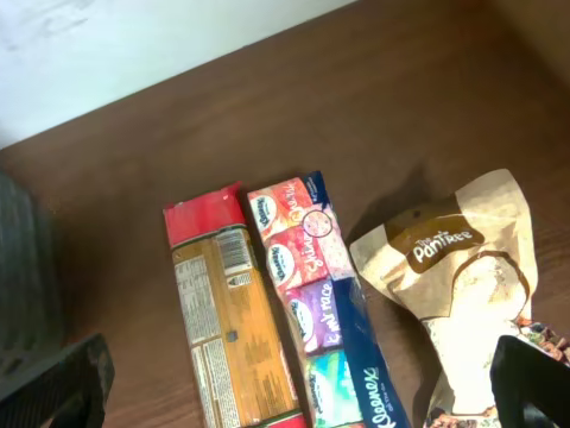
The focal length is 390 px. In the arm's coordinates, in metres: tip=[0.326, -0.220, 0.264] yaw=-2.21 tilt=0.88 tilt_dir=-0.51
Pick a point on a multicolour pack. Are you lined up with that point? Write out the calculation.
Multicolour pack: at (349, 386)
Spot straight below the gripper: (346, 380)
Offset right in the image: about 0.002 m
Offset up in the image: about -0.005 m
Image right, in the arm's axes = (cos(yaw), sin(yaw)) = (cos(-2.21), sin(-2.21)) = (-0.597, -0.803)
Image up, in the arm's axes = (-sin(yaw), cos(yaw)) = (0.803, -0.597)
Move = offset right * image right + offset up * image up = 0.002 * (-0.597, -0.803) + (-0.005) * (0.803, -0.597) = (-0.005, 0.001) m
New position = tip + move = (0.326, -0.220) + (-0.005, 0.001) = (0.321, -0.219) m
Length of the move = sqrt((-0.005)^2 + 0.001^2) = 0.005 m
Lined up (within 0.02 m)? 0.005 < 0.02, so yes
